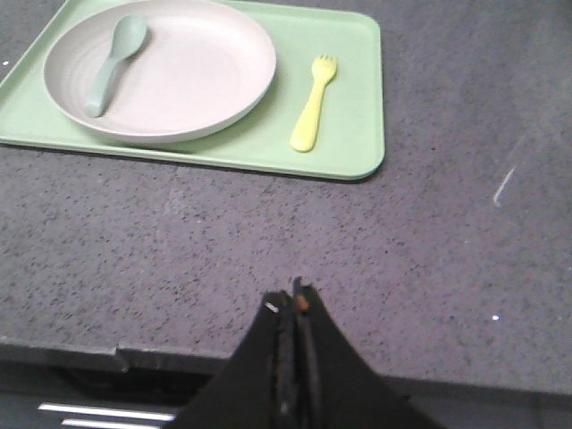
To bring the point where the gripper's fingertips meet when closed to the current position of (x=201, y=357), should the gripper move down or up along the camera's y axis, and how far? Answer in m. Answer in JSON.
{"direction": "down", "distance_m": 0.070}

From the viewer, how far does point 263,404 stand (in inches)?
2.62

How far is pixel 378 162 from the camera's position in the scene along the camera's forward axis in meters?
0.389

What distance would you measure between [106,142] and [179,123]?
0.223 ft

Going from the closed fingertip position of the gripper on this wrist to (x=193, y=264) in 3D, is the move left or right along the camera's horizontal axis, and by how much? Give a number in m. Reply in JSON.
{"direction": "left", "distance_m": 0.071}

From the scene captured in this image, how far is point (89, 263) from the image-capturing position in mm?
332

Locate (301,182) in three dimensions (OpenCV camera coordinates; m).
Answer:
(0.016, -0.019, 0.389)

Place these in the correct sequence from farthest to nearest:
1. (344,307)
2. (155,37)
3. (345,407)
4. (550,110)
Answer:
(155,37) > (550,110) > (344,307) > (345,407)

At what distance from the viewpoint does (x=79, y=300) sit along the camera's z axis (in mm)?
314

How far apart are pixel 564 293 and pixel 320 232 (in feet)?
0.614

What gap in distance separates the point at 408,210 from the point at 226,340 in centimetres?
18.5

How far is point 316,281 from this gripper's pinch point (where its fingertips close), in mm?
216

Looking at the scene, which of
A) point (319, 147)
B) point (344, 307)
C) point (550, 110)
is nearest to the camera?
point (344, 307)

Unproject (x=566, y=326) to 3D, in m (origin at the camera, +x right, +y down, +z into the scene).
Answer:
(0.202, 0.087, 0.316)

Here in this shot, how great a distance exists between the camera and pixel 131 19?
49.5 cm

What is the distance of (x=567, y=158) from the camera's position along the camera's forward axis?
420 millimetres

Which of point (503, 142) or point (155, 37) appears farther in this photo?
point (155, 37)

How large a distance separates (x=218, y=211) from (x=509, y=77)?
14.34 inches

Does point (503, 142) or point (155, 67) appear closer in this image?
point (503, 142)

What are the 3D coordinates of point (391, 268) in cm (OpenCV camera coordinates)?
(8.3, 5.0, 33.9)

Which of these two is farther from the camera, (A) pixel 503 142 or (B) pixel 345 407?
(A) pixel 503 142

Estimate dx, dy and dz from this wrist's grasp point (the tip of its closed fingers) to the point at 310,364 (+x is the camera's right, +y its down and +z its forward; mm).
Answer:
(2, -3, -38)

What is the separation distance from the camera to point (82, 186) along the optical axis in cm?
37.7

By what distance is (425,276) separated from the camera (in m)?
0.336

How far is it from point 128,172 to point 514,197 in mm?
339

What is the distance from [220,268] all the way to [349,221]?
0.372 feet

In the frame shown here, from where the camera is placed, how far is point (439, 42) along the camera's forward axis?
1.751ft
